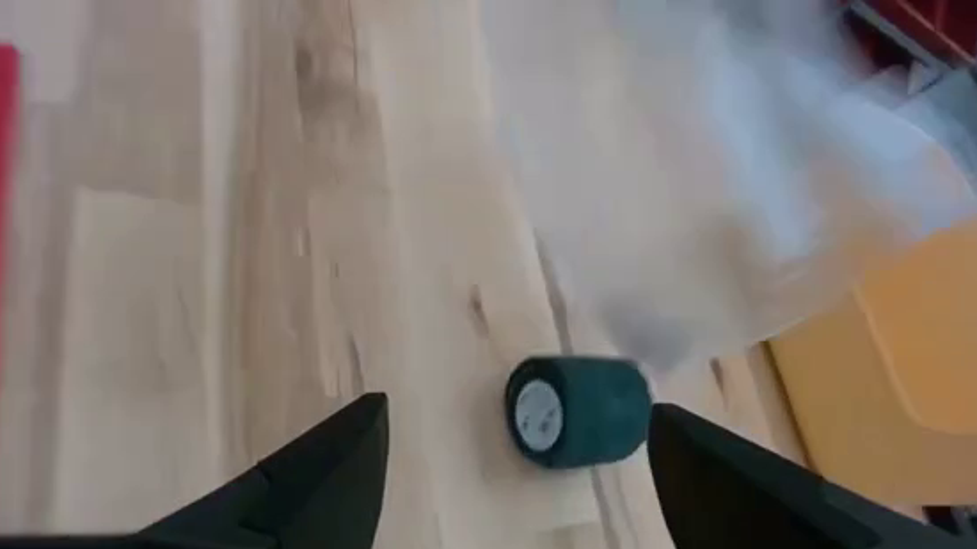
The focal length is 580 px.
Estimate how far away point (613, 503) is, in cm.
29.2
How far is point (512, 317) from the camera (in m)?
0.304
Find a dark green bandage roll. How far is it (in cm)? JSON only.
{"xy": [579, 405], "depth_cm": 23.5}
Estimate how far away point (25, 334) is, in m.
0.186
